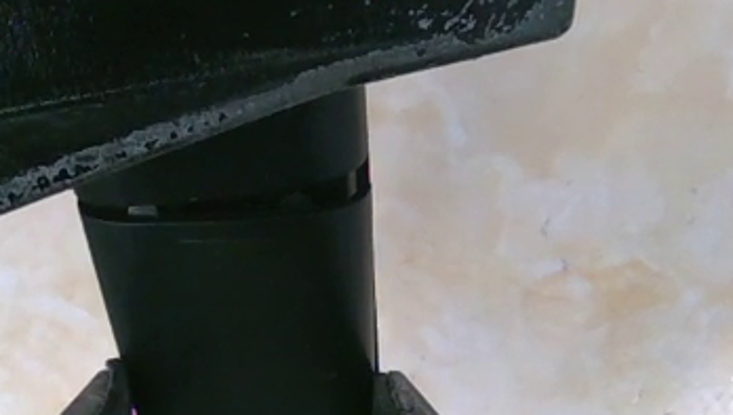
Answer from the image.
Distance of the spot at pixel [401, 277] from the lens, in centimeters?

About 27.3 centimeters from the camera.

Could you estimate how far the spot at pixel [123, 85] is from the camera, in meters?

0.091 meters or so.

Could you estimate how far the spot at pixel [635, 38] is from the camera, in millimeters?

Estimated at 262 millimeters.

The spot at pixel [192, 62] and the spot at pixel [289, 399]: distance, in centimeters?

The distance is about 6.3 centimeters.

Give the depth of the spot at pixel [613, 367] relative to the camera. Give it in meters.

Maybe 0.264 meters.

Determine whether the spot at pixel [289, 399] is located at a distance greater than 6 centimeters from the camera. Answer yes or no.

Yes

